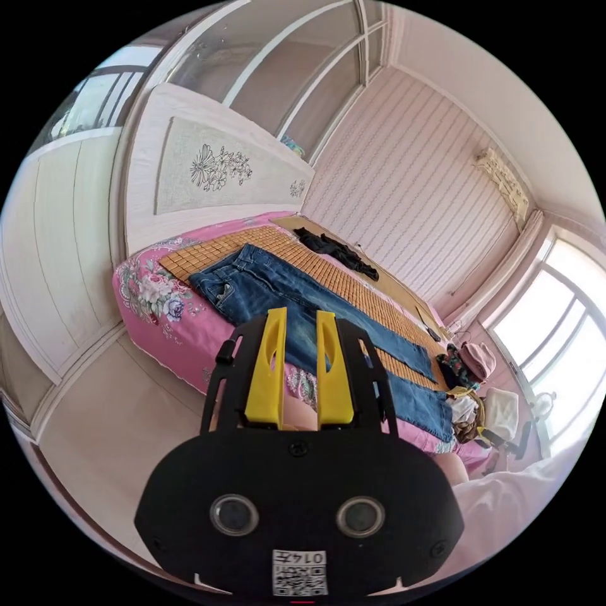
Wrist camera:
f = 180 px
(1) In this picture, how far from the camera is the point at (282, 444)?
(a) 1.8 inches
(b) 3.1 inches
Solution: a
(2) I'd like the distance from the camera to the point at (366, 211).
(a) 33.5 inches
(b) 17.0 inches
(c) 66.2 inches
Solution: c
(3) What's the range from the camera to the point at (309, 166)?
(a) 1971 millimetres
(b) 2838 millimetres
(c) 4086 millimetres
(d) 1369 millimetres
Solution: d
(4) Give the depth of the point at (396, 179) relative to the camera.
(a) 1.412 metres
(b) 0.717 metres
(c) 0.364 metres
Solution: a
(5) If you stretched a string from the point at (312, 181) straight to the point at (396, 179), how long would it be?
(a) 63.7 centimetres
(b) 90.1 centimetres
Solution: b
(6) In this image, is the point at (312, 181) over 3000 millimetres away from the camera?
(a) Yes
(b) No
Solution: b
